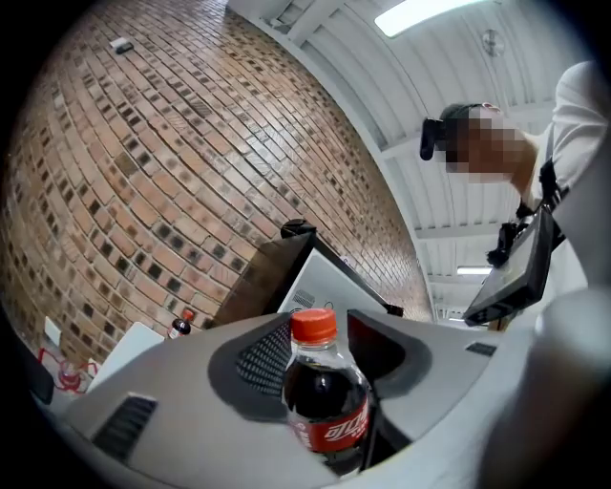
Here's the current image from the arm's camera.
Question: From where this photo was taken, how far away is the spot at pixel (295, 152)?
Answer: 66.4 cm.

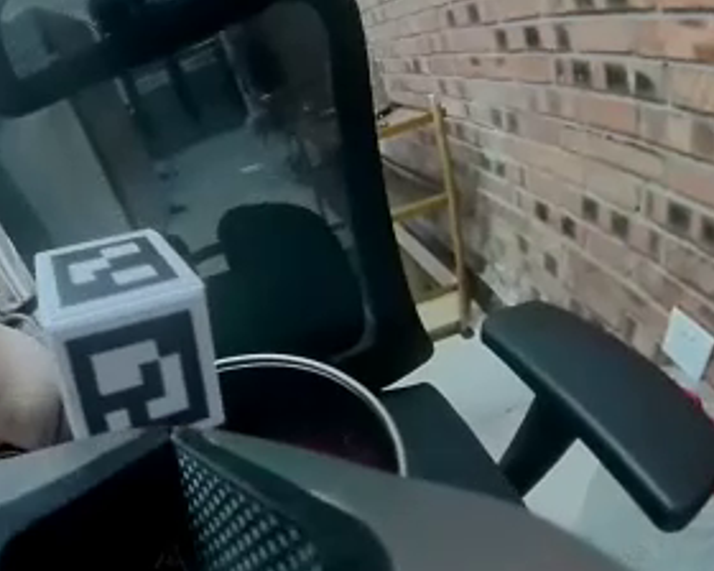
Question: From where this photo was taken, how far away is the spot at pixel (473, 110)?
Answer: 98.9 cm.

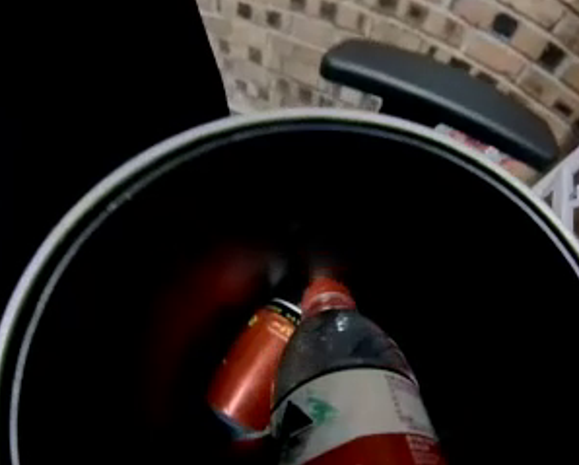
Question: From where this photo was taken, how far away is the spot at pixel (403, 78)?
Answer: 24.0 cm.

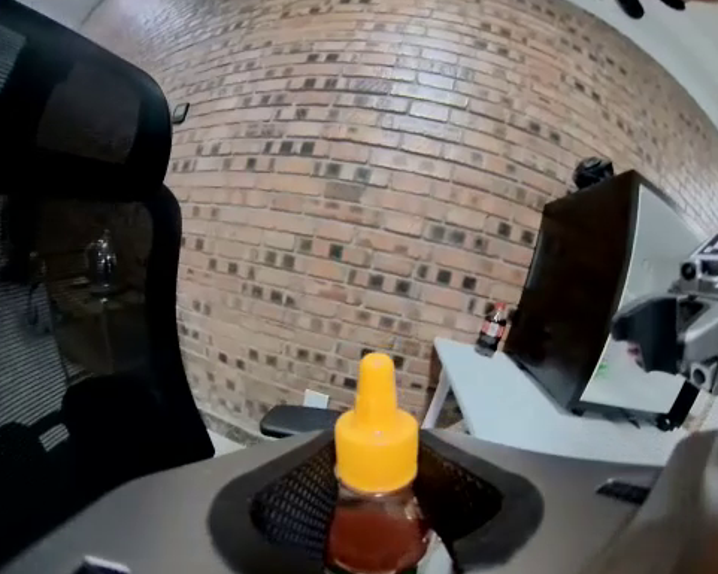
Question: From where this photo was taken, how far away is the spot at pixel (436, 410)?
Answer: 54.1 cm.

